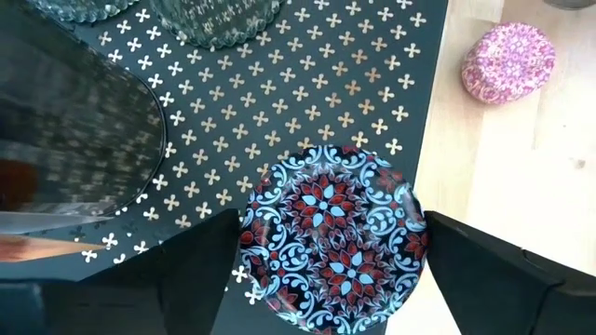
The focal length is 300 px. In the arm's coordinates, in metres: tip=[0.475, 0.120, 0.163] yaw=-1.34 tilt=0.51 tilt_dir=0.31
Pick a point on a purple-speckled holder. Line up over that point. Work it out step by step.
Purple-speckled holder: at (332, 236)
Spot straight below the gripper: (328, 223)
Error right in the image ≈ 0.000 m
Error up in the image ≈ -0.003 m
Image right, in the arm's axes = (cos(yaw), sin(yaw)) = (cos(-1.34), sin(-1.34)) = (0.229, -0.973)
Image up, in the arm's axes = (-sin(yaw), cos(yaw)) = (0.973, 0.229)
Move = error right × image right + error up × image up = 0.000 × (0.229, -0.973) + (-0.003) × (0.973, 0.229) = (-0.003, -0.001) m
New position = tip + move = (0.475, 0.120) + (-0.003, -0.001) = (0.472, 0.119) m
Length of the move = √((-0.003)² + (-0.001)²) = 0.003 m
Lined up before the move (within 0.02 m)? 0.003 < 0.02, so yes
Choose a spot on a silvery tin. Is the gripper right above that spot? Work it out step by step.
Silvery tin: at (75, 130)
Spot straight below the gripper: (328, 223)
Error right in the image ≈ -0.079 m
Error up in the image ≈ 0.029 m
Image right, in the arm's axes = (cos(yaw), sin(yaw)) = (cos(-1.34), sin(-1.34)) = (0.229, -0.973)
Image up, in the arm's axes = (-sin(yaw), cos(yaw)) = (0.973, 0.229)
Move = error right × image right + error up × image up = -0.079 × (0.229, -0.973) + 0.029 × (0.973, 0.229) = (0.010, 0.084) m
New position = tip + move = (0.475, 0.120) + (0.010, 0.084) = (0.485, 0.204) m
Length of the move = √(0.010² + 0.084²) = 0.085 m
Lined up (within 0.02 m)? 0.085 ≥ 0.02, so no
